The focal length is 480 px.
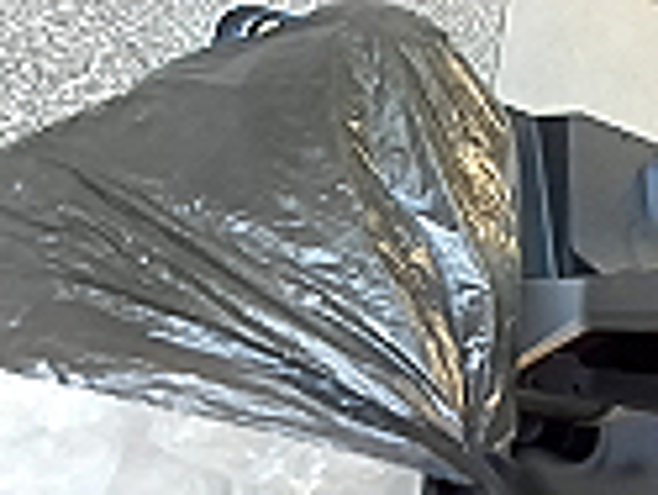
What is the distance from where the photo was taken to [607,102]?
95.8cm

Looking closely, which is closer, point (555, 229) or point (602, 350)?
point (602, 350)

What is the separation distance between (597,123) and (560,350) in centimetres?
41.5

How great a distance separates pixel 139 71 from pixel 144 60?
0.059 feet

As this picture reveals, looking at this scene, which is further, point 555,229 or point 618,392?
point 555,229

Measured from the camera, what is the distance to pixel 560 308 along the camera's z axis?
28.9 cm

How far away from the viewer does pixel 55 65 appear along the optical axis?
2.297 feet

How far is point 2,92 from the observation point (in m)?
0.680

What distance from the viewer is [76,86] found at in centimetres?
70.3

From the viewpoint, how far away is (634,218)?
0.559 metres

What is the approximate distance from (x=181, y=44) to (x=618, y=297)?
0.705 metres

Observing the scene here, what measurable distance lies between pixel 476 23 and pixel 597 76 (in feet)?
0.976

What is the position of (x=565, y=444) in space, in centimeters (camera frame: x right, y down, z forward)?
(23.8, 19.9, 45.9)

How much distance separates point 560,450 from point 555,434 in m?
0.022

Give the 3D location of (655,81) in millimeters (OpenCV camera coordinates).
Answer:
(726, -371, 999)

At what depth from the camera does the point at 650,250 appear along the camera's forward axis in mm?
552

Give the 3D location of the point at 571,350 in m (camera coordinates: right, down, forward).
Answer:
(0.151, 0.064, 0.286)

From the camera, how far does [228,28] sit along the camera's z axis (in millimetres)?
476

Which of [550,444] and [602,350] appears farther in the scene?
[550,444]

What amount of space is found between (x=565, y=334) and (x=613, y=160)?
39.5cm

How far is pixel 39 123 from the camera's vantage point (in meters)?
0.686
